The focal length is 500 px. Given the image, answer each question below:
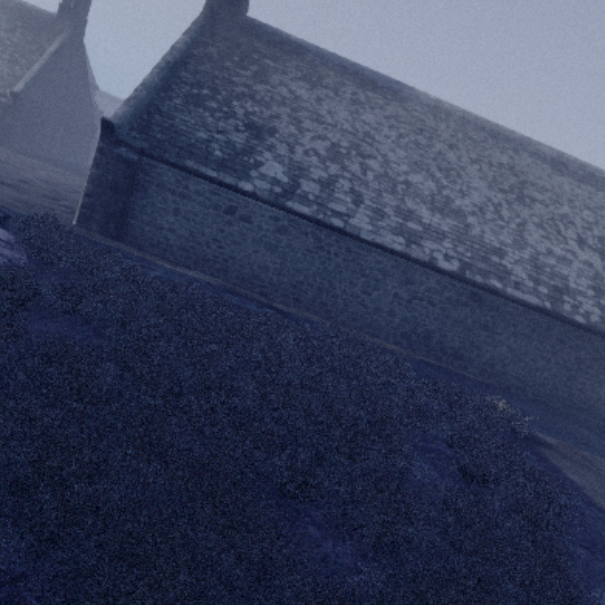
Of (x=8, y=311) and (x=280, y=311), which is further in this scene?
(x=280, y=311)

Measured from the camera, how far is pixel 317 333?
12941 millimetres

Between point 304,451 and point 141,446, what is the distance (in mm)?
2308

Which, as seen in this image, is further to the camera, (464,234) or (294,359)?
(464,234)

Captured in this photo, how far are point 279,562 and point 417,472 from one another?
4066 mm

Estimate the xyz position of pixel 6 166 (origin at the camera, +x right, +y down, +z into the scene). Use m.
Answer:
(-13.46, -6.14, 21.95)

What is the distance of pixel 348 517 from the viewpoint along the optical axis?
5.02m

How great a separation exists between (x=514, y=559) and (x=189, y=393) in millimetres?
4026

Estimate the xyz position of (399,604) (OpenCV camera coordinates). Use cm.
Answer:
(76, 237, 380)

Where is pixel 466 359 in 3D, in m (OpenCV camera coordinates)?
(5.42, 1.97, 16.93)

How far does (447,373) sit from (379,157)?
7967 mm

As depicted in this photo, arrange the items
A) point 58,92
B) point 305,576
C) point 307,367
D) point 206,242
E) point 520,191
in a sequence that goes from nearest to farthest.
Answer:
point 305,576
point 307,367
point 206,242
point 520,191
point 58,92

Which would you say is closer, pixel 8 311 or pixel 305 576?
pixel 305 576

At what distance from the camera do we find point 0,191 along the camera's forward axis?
51.4 feet

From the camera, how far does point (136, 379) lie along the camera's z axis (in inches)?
219

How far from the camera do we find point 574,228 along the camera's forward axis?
773 inches

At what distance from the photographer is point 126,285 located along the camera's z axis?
33.1 feet

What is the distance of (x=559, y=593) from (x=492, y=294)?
12683 mm

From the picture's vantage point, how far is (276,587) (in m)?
3.32

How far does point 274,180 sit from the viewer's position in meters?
15.9

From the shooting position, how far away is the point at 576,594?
5150 millimetres

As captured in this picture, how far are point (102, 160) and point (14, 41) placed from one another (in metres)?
24.6

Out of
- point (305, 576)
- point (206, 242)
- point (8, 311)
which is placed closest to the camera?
point (305, 576)
